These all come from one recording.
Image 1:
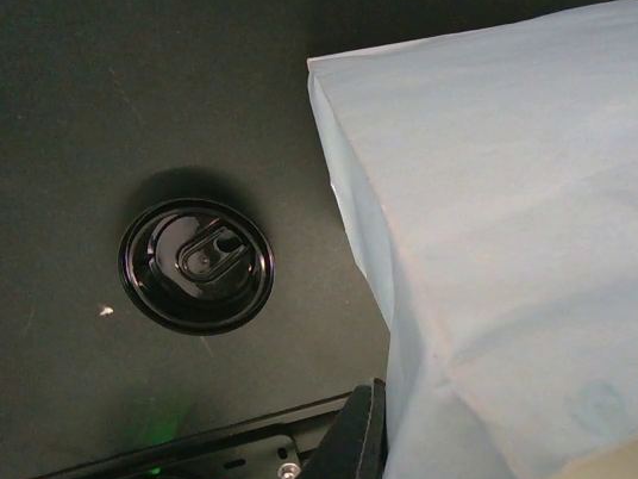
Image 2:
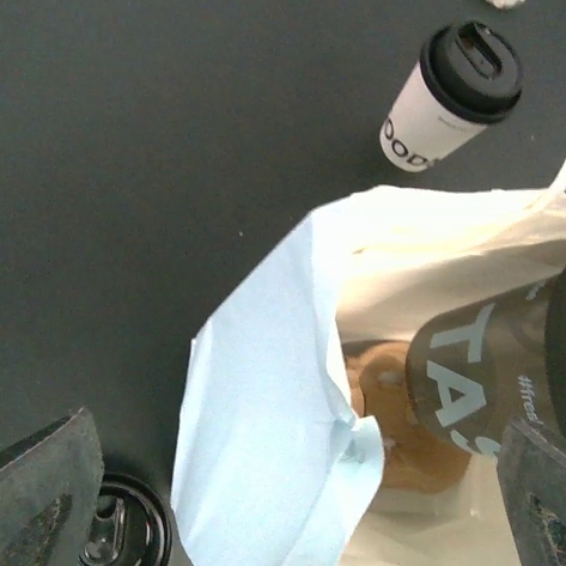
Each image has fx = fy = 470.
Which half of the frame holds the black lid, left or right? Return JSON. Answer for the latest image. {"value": "right"}
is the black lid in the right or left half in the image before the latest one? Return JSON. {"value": "left"}
